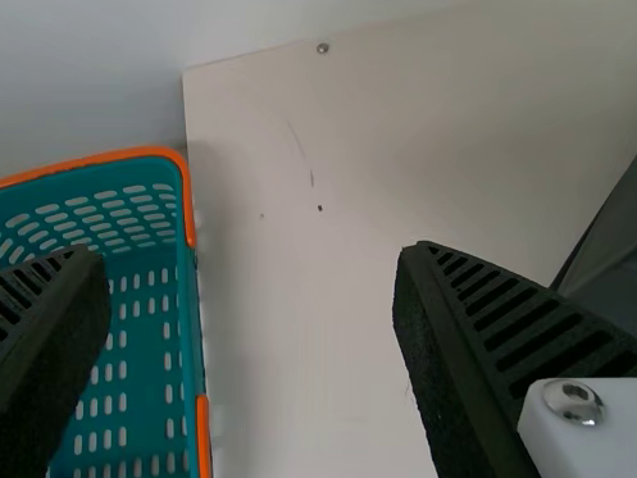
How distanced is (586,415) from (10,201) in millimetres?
519

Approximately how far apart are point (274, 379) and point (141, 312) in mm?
223

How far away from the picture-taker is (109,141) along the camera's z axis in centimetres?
64.2

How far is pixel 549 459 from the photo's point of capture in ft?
0.215

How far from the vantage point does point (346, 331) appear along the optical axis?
43.5 cm

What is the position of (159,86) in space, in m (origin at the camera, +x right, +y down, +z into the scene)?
(-0.190, -0.182, 0.578)

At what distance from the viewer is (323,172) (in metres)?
0.498

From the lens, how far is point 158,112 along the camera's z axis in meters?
0.613

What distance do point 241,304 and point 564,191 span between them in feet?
1.021

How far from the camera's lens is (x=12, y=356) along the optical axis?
0.260 ft

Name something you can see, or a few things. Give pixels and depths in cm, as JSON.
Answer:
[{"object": "teal basket", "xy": [153, 297], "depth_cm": 57.5}]

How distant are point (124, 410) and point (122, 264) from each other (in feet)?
0.549

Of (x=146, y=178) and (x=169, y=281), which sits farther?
(x=169, y=281)

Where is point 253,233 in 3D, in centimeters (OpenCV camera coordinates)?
(-6.3, -0.5, 47.9)

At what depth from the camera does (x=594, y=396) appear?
2.74 inches

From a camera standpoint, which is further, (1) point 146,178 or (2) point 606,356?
(1) point 146,178

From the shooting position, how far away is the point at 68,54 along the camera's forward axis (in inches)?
20.13

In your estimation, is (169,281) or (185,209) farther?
(169,281)
